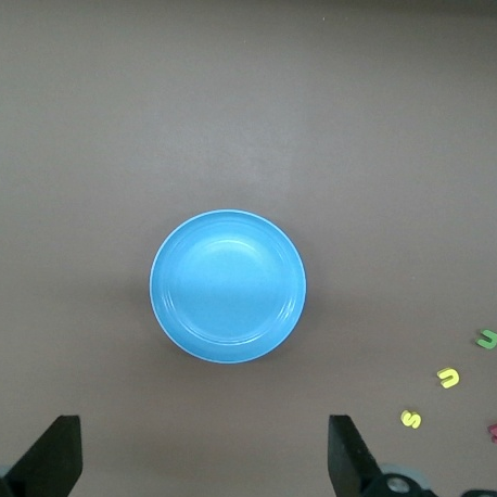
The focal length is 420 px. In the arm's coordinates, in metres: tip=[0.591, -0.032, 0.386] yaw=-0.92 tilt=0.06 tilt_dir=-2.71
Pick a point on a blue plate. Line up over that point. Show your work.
Blue plate: at (227, 279)
Spot straight below the gripper: (228, 268)
Offset right in the picture ≈ -0.002 m
Offset up in the picture ≈ -0.015 m
Picture right, in the arm's axes = (cos(yaw), sin(yaw)) = (cos(-0.92), sin(-0.92)) = (0.606, -0.796)
Picture up, in the arm's axes = (-sin(yaw), cos(yaw)) = (0.796, 0.606)
Move = offset right * picture right + offset up * picture up = -0.002 * (0.606, -0.796) + (-0.015) * (0.796, 0.606) = (-0.013, -0.007) m
Target = tip + move = (0.591, -0.032) + (-0.013, -0.007) = (0.578, -0.039) m
Length of the move = sqrt((-0.013)^2 + (-0.007)^2) = 0.015 m
Lined up to begin with (within 0.02 m)? 0.015 < 0.02, so yes
